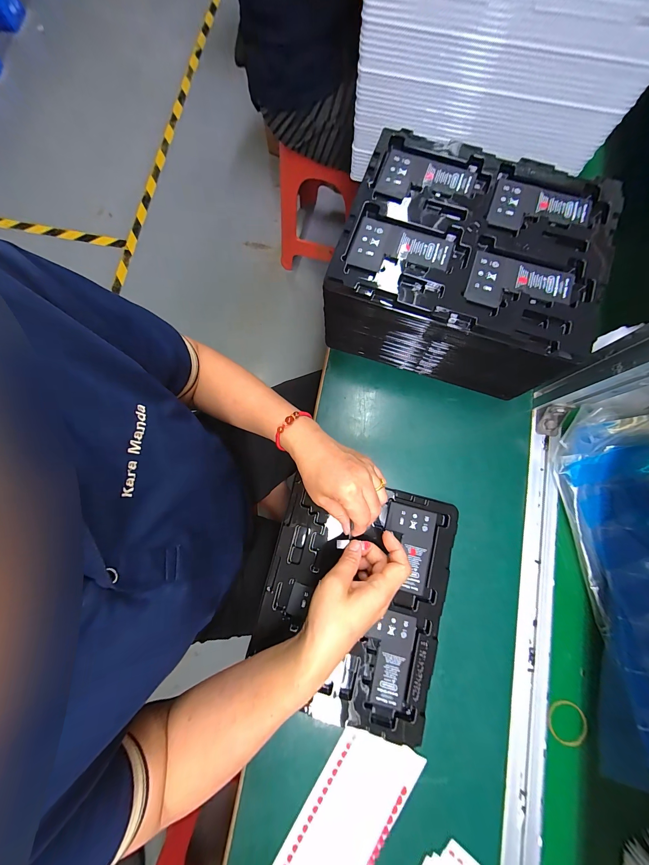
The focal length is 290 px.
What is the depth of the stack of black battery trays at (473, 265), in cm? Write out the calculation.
Opposite edges: (337, 241), (601, 303)
Real span ≈ 35.0 cm
Span in pixels = √((601 − 337)² + (303 − 241)²) = 271 px
Depth = focal length × real span ÷ span in pixels = 290 × 35.0 ÷ 271 = 37.5 cm
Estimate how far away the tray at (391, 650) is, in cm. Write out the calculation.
Opposite edges: (389, 490), (350, 727)
Real span ≈ 30.3 cm
Span in pixels = √((389 − 350)² + (727 − 490)²) = 240 px
Depth = focal length × real span ÷ span in pixels = 290 × 30.3 ÷ 240 = 36.6 cm
